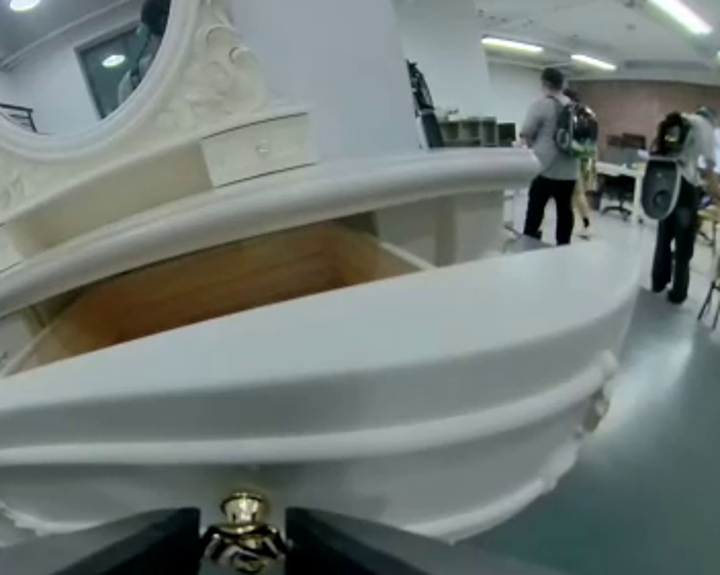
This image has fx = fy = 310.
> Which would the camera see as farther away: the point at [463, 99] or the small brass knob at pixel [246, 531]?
point at [463, 99]
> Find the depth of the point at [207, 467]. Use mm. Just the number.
79
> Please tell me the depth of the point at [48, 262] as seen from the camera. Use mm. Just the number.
158
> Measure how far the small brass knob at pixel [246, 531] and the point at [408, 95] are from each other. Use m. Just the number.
0.796
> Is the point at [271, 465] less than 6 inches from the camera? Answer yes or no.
yes
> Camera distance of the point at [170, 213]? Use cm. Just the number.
18.3
